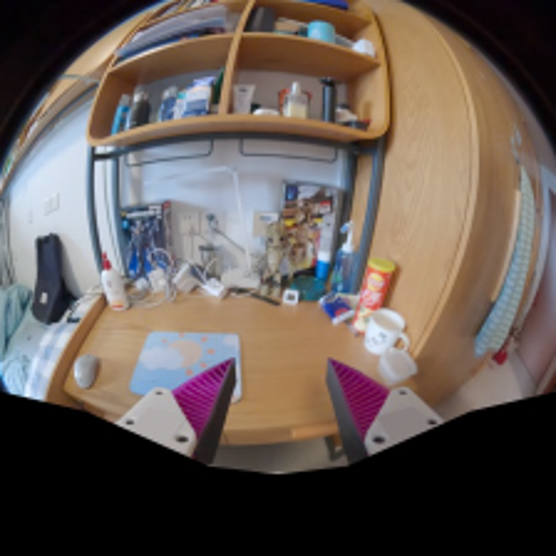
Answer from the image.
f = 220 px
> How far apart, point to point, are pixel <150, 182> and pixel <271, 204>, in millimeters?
~477 millimeters.
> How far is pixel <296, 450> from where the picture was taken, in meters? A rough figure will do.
~0.86 meters.
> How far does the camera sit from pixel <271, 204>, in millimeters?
~765 millimeters.
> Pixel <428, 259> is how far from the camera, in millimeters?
~404 millimeters.
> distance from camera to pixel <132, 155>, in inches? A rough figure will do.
~22 inches.
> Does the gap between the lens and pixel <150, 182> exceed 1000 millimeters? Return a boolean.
False
